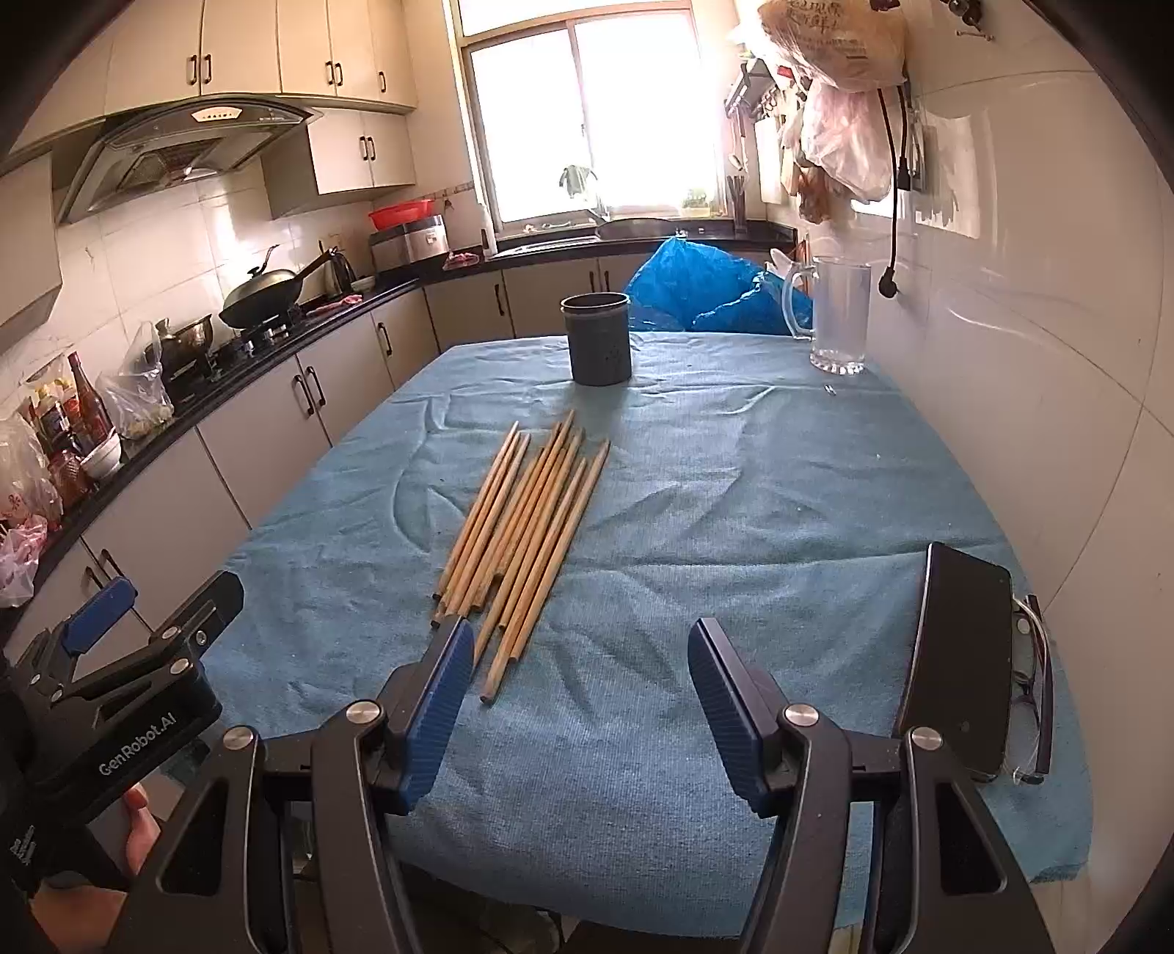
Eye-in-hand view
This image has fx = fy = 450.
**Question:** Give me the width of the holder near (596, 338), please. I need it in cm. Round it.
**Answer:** Around 7cm across.

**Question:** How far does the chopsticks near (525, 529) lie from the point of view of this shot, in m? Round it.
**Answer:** Its depth is about 0.33m.

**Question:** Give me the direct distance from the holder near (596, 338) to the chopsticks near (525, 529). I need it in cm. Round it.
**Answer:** ~27cm

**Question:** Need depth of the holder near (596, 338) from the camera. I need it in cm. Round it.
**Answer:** Looks like 49cm.

